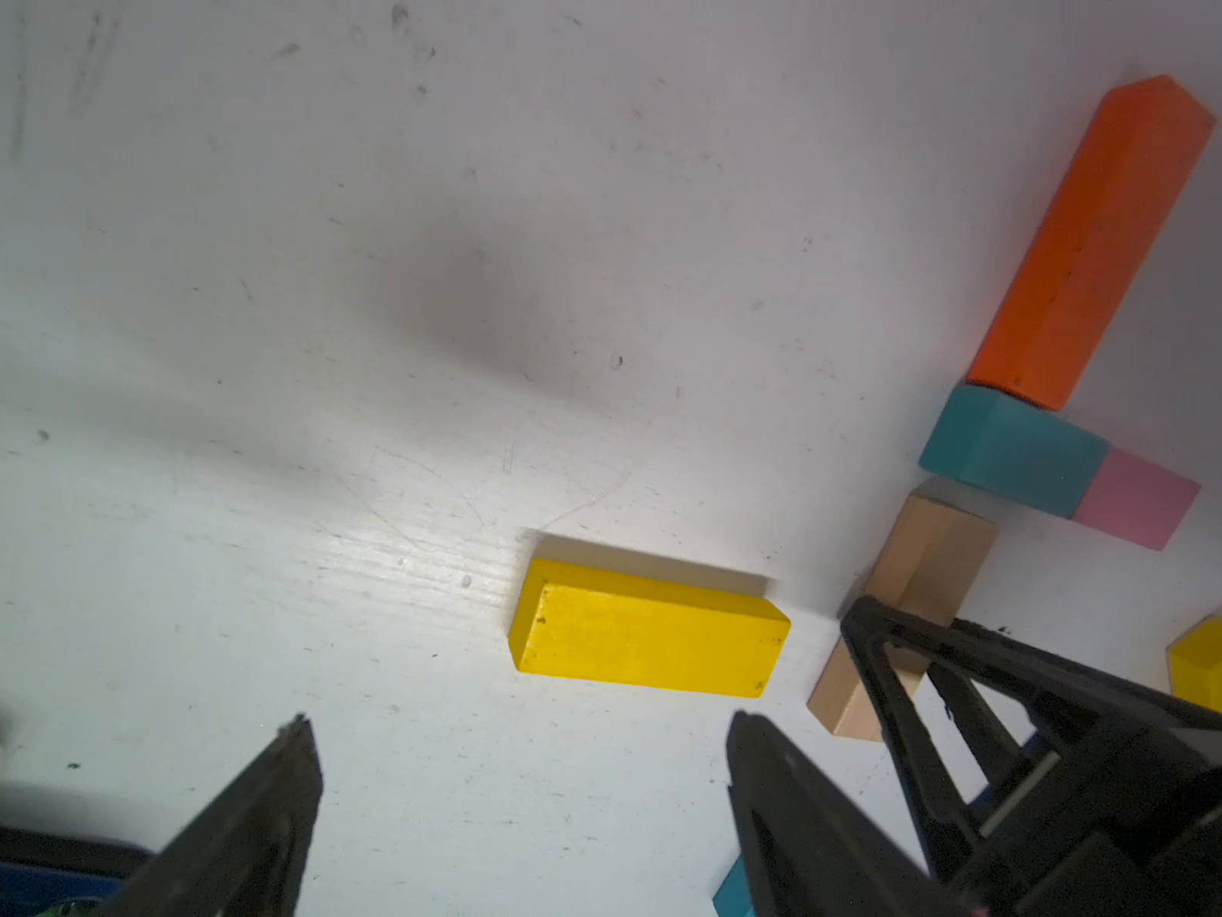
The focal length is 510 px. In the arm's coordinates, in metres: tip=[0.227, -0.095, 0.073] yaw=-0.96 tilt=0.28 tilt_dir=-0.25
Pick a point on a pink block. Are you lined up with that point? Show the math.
Pink block: pixel (1139, 498)
Spot straight below the gripper: (490, 564)
Gap right in the image: about 0.246 m
Gap up in the image: about 0.004 m
Image right, in the arm's axes = (cos(yaw), sin(yaw)) = (cos(-0.96), sin(-0.96)) = (0.574, -0.819)
Image up, in the arm's axes = (-sin(yaw), cos(yaw)) = (0.819, 0.574)
Move = gap right * image right + gap up * image up = 0.246 * (0.574, -0.819) + 0.004 * (0.819, 0.574) = (0.144, -0.199) m
Goal = tip + move = (0.227, -0.095) + (0.144, -0.199) = (0.371, -0.294) m
Distance to move = sqrt(0.144^2 + (-0.199)^2) = 0.246 m
Lined up (within 0.02 m)? 0.246 >= 0.02, so no
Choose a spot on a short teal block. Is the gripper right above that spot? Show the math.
Short teal block: pixel (1001, 444)
Spot straight below the gripper: (490, 564)
Gap right in the image: about 0.169 m
Gap up in the image: about 0.028 m
Image right, in the arm's axes = (cos(yaw), sin(yaw)) = (cos(-0.96), sin(-0.96)) = (0.574, -0.819)
Image up, in the arm's axes = (-sin(yaw), cos(yaw)) = (0.819, 0.574)
Move = gap right * image right + gap up * image up = 0.169 * (0.574, -0.819) + 0.028 * (0.819, 0.574) = (0.120, -0.122) m
Goal = tip + move = (0.227, -0.095) + (0.120, -0.122) = (0.347, -0.217) m
Distance to move = sqrt(0.120^2 + (-0.122)^2) = 0.171 m
Lined up (within 0.02 m)? 0.171 >= 0.02, so no
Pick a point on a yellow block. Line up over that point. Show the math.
Yellow block: pixel (599, 625)
Spot straight below the gripper: (490, 564)
Gap right in the image: about 0.032 m
Gap up in the image: about -0.017 m
Image right, in the arm's axes = (cos(yaw), sin(yaw)) = (cos(-0.96), sin(-0.96)) = (0.574, -0.819)
Image up, in the arm's axes = (-sin(yaw), cos(yaw)) = (0.819, 0.574)
Move = gap right * image right + gap up * image up = 0.032 * (0.574, -0.819) + (-0.017) * (0.819, 0.574) = (0.004, -0.036) m
Goal = tip + move = (0.227, -0.095) + (0.004, -0.036) = (0.231, -0.131) m
Distance to move = sqrt(0.004^2 + (-0.036)^2) = 0.036 m
Lined up before the move (within 0.02 m)? 0.036 >= 0.02, so no
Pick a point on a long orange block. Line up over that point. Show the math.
Long orange block: pixel (1139, 160)
Spot straight below the gripper: (490, 564)
Gap right in the image: about 0.193 m
Gap up in the image: about 0.109 m
Image right, in the arm's axes = (cos(yaw), sin(yaw)) = (cos(-0.96), sin(-0.96)) = (0.574, -0.819)
Image up, in the arm's axes = (-sin(yaw), cos(yaw)) = (0.819, 0.574)
Move = gap right * image right + gap up * image up = 0.193 * (0.574, -0.819) + 0.109 * (0.819, 0.574) = (0.200, -0.096) m
Goal = tip + move = (0.227, -0.095) + (0.200, -0.096) = (0.427, -0.191) m
Distance to move = sqrt(0.200^2 + (-0.096)^2) = 0.222 m
Lined up before the move (within 0.02 m)? 0.222 >= 0.02, so no
